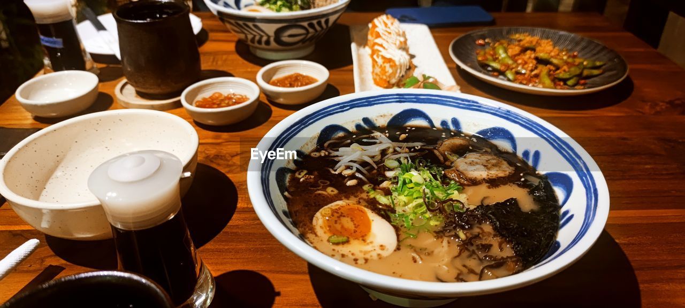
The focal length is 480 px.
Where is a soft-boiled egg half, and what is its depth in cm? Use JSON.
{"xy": [352, 232], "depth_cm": 30.8}
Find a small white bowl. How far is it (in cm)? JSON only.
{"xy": [58, 93], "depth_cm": 50.5}
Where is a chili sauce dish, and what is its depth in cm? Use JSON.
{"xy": [220, 100], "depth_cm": 48.3}
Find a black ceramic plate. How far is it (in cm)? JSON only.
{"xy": [559, 40], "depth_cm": 63.3}
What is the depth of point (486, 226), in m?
0.307
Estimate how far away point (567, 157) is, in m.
0.316
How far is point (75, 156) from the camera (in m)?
0.393
